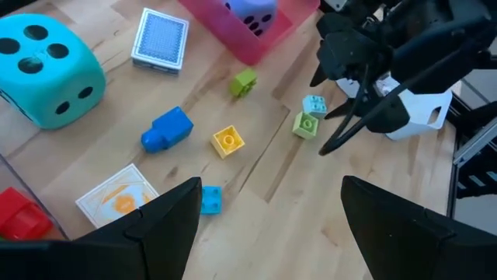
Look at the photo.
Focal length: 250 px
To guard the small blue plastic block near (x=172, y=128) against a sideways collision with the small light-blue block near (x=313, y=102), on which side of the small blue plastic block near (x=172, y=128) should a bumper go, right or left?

right

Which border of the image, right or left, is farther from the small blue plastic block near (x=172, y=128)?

right

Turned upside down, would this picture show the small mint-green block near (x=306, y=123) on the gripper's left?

yes

